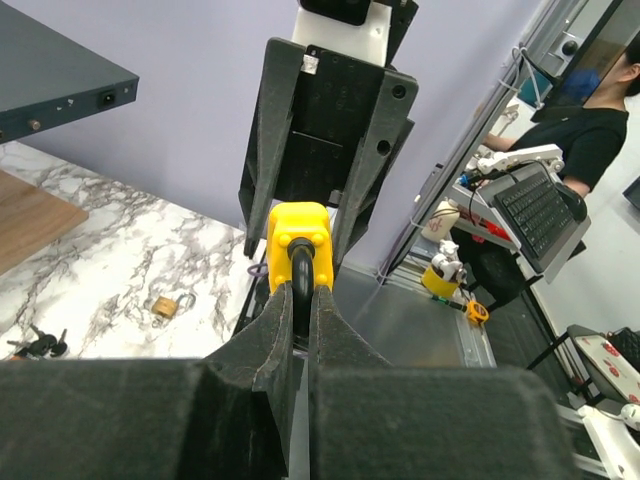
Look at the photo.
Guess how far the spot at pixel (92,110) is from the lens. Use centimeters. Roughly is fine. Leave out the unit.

56

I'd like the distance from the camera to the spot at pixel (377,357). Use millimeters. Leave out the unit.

81

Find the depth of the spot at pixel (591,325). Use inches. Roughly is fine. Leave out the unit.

94

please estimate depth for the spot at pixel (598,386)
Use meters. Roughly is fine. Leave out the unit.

1.74

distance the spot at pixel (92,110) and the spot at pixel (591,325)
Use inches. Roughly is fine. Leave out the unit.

110

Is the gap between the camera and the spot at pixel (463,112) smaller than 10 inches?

Nope

